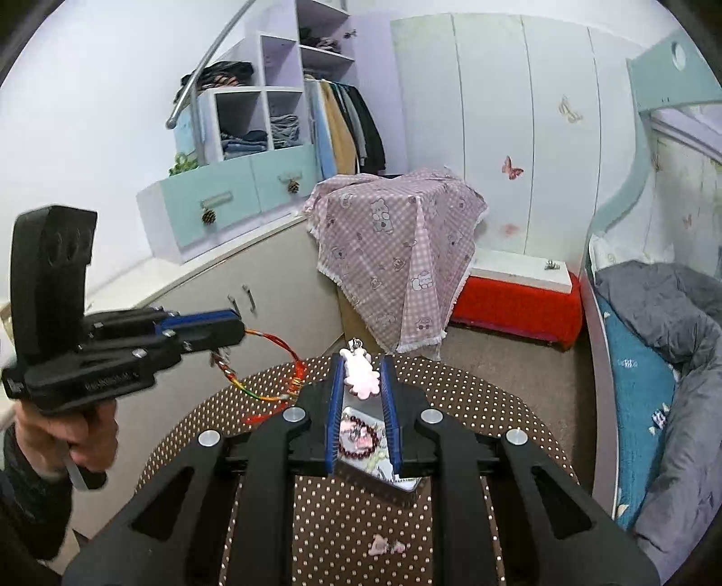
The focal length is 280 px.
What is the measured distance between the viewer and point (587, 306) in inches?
40.64

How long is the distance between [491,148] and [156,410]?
186.7 cm

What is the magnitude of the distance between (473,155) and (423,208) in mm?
743

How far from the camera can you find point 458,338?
1445 mm

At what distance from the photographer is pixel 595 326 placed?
871 millimetres

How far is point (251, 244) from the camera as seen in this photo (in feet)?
2.930

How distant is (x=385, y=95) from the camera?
1.286 m

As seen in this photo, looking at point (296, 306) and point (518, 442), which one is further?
point (296, 306)

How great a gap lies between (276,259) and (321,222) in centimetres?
24.6

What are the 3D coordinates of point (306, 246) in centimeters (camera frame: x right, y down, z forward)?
(-21.9, -19.7, 112.5)

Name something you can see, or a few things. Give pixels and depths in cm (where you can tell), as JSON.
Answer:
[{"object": "tray", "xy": [397, 484], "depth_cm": 19.6}, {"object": "pale pink charm", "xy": [361, 376]}, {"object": "polka-dot table", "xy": [474, 392], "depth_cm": 34.3}, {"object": "bead bracelet", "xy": [359, 440]}]

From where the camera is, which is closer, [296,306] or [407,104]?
[296,306]

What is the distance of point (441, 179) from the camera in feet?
4.052

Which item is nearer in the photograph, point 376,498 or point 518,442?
point 518,442

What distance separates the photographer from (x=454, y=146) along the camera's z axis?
1.334m

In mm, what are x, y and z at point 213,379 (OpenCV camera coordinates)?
(-507, 297, 840)

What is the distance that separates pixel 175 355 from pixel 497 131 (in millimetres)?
1608

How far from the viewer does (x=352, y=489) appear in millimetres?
252
